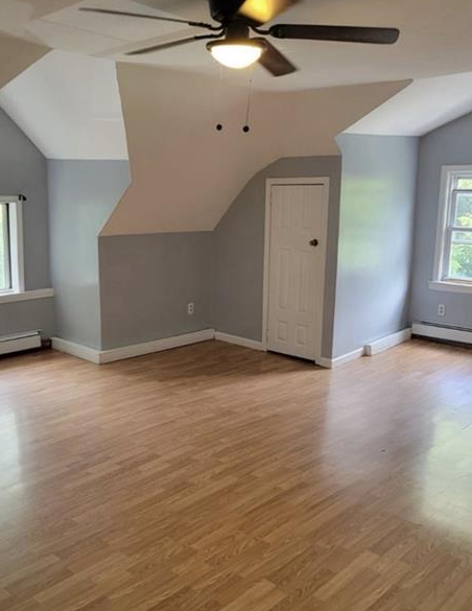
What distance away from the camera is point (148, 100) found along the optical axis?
4.42 meters

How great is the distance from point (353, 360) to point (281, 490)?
8.94 feet

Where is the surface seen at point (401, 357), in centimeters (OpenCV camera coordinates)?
(169, 53, 605)

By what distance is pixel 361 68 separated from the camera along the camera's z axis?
401 centimetres

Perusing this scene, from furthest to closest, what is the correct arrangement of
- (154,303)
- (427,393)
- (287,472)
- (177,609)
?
(154,303) > (427,393) > (287,472) > (177,609)

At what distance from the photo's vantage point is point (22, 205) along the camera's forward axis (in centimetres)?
581

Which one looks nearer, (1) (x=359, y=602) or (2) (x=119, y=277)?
(1) (x=359, y=602)

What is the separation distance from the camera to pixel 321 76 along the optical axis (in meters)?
4.28

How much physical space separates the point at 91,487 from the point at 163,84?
276 centimetres

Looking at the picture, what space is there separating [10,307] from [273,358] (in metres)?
2.59

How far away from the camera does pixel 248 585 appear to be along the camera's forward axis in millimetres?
2567

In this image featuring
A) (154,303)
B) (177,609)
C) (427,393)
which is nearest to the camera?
(177,609)

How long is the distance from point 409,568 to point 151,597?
3.79ft

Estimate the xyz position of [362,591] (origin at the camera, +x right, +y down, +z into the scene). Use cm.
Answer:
(54, 122, 252)

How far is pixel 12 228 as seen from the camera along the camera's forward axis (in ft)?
19.1

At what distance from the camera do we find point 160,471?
3590 millimetres

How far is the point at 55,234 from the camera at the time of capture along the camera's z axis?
5953 mm

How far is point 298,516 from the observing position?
10.2ft

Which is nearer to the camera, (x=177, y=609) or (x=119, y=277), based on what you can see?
(x=177, y=609)

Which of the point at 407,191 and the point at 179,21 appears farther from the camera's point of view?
the point at 407,191

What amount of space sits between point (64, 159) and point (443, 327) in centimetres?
432

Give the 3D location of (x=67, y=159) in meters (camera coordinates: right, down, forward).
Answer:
(-1.56, -1.36, 5.67)

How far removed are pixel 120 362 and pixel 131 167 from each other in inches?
72.6
